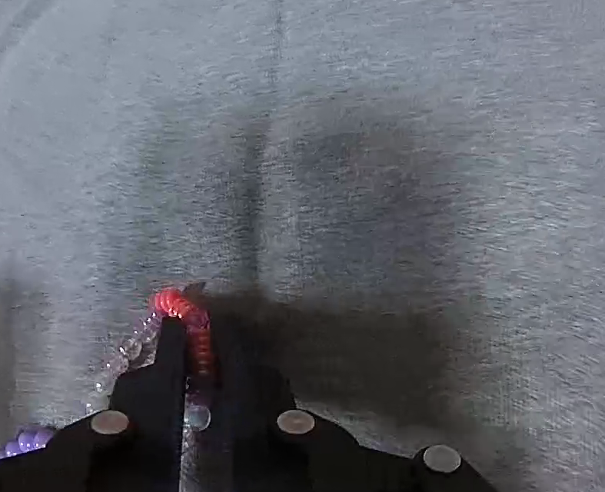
In this image, which is closer: the spot at (551, 490) or the spot at (350, 201)?
spot at (551, 490)
What is the direct line distance between the spot at (18, 21) and the spot at (551, 490) in cm? Just the number.
39.5
Depth order question: does the spot at (18, 21) come after the spot at (505, 194) going away from the camera? (yes/no)
Yes.
Report the depth value at the spot at (329, 427). I need it in cm. Just the number.
8.4
Are the camera and the spot at (279, 58) separated by more than 7 centimetres? (yes/no)
Yes.
